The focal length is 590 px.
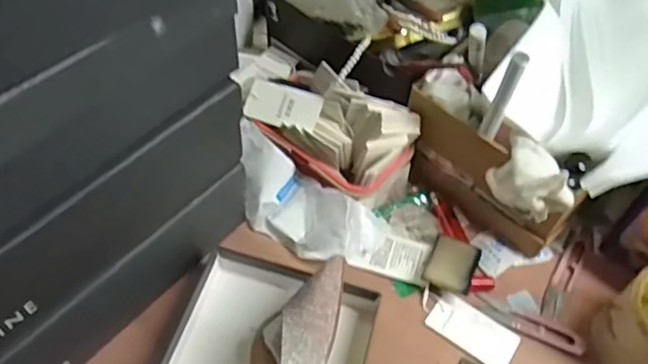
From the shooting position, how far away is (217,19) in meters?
0.408

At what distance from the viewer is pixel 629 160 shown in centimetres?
49.6

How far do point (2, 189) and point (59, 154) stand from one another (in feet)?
0.125

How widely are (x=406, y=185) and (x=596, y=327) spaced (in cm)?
22.5

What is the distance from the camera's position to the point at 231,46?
444 mm

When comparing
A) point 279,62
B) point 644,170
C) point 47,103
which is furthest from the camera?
point 279,62

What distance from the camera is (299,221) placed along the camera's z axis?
59.3 centimetres

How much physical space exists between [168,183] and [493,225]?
32.6 cm

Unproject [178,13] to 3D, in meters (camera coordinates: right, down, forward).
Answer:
(-0.092, -0.107, 0.378)

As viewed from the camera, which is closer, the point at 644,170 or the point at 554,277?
the point at 644,170

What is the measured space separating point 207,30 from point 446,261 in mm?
311

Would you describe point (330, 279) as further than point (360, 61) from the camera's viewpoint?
No

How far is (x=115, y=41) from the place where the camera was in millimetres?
354

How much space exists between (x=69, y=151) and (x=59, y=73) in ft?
0.191

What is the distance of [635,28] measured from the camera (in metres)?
0.548

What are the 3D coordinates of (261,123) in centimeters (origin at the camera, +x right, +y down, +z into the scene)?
(-6.5, -6.0, 61.3)

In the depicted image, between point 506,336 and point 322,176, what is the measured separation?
8.99 inches

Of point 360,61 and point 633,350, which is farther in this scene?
point 360,61

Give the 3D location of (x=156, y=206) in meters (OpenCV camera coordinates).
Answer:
(-0.135, 0.020, 0.477)

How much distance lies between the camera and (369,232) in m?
0.597

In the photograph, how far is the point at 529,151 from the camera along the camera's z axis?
514 millimetres

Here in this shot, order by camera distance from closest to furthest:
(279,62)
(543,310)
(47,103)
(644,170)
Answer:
(47,103) → (644,170) → (543,310) → (279,62)

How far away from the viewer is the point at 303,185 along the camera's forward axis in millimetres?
611
